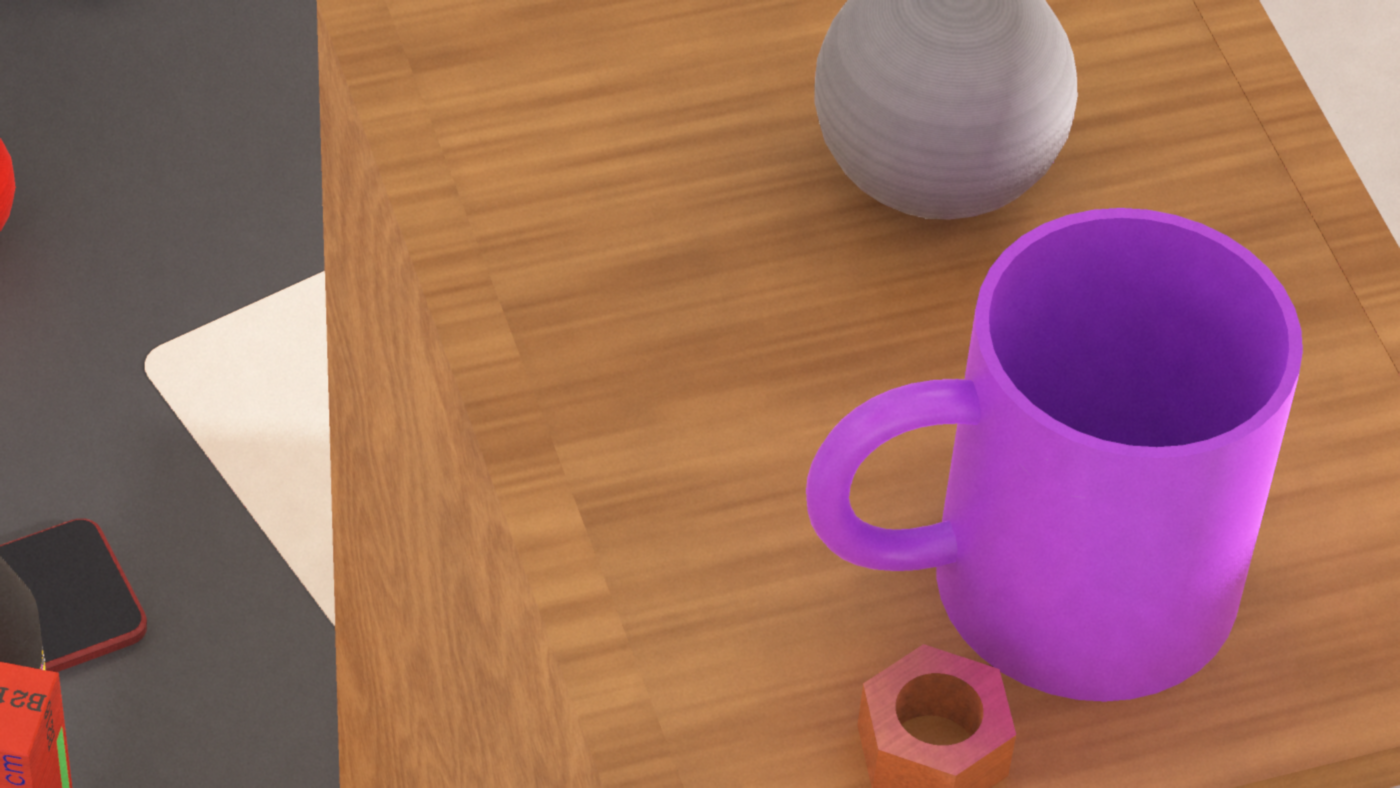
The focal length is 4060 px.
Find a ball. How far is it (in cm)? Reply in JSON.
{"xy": [945, 100], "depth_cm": 99.8}
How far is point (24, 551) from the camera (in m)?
1.743
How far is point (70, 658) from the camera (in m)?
1.710
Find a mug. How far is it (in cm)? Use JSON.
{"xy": [1067, 508], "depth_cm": 90.1}
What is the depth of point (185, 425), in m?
1.801
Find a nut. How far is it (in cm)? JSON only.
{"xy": [943, 696], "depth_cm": 94.1}
